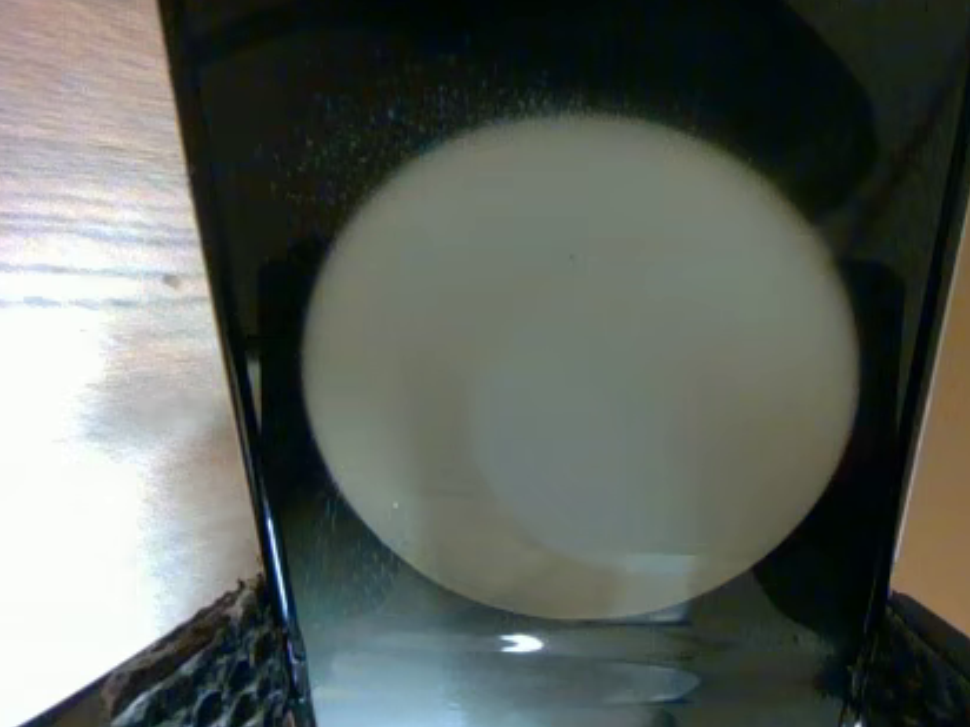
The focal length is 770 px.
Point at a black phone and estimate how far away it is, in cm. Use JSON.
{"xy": [801, 45], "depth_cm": 6.8}
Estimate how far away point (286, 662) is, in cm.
9.0
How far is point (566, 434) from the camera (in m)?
0.08
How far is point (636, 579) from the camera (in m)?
0.09
